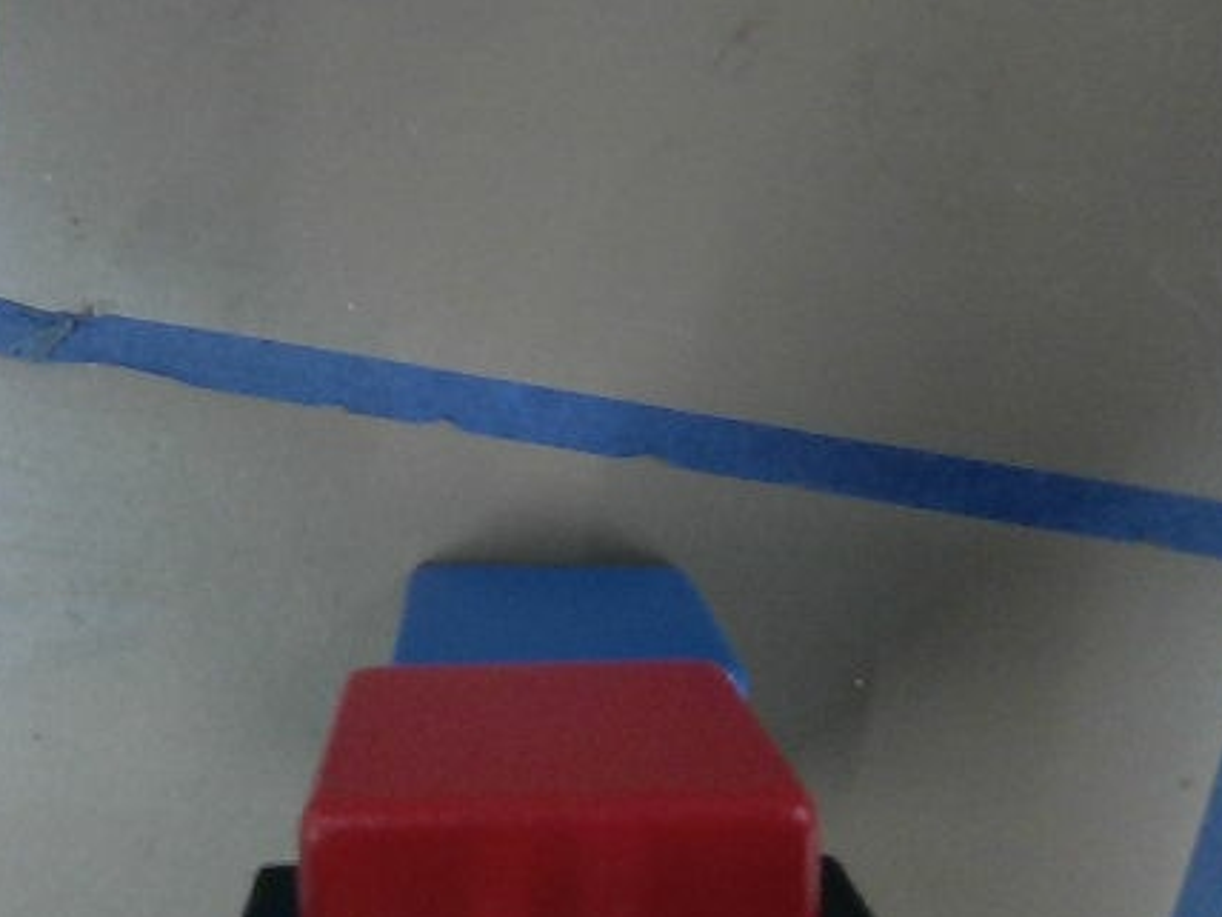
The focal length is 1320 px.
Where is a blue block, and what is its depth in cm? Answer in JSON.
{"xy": [555, 615], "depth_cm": 20.5}
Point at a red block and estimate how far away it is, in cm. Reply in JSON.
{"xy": [561, 867], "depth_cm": 13.0}
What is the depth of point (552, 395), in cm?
22.3
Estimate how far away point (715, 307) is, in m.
0.220
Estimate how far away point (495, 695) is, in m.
0.161
